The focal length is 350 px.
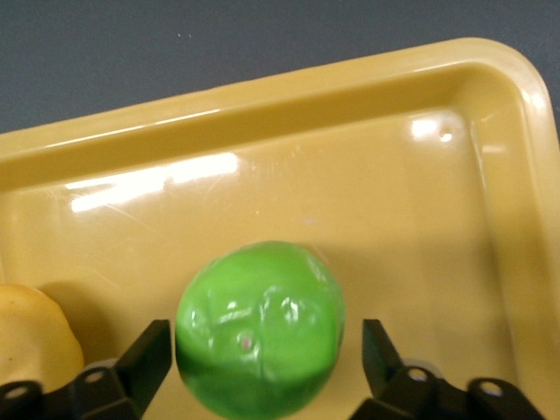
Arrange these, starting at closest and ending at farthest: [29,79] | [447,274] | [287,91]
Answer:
[287,91] < [447,274] < [29,79]

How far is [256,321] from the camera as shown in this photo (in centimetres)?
12.1

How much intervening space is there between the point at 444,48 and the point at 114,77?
18.0cm

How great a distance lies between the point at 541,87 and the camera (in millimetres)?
158

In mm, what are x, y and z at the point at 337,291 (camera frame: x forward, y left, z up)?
(137, -23, -32)

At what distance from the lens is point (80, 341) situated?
202mm

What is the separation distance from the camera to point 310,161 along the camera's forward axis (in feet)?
0.635

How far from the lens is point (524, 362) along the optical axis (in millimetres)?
181

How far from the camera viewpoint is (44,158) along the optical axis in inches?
7.21

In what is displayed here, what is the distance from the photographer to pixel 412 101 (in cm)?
18.2

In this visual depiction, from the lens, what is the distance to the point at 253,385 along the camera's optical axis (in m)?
0.120

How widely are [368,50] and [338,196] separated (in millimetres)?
83

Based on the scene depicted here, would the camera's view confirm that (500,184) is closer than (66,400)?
No

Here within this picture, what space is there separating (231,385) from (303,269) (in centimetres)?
4.8

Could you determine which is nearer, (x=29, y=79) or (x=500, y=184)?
(x=500, y=184)

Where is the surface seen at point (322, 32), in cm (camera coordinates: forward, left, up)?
(19.5, -2.4, 10.0)

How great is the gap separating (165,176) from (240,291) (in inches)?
4.07

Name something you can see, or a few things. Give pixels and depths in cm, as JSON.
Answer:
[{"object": "green apple", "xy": [259, 328], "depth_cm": 12.1}, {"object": "potato", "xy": [30, 336], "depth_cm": 15.9}, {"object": "tray floor", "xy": [396, 201], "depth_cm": 19.0}]
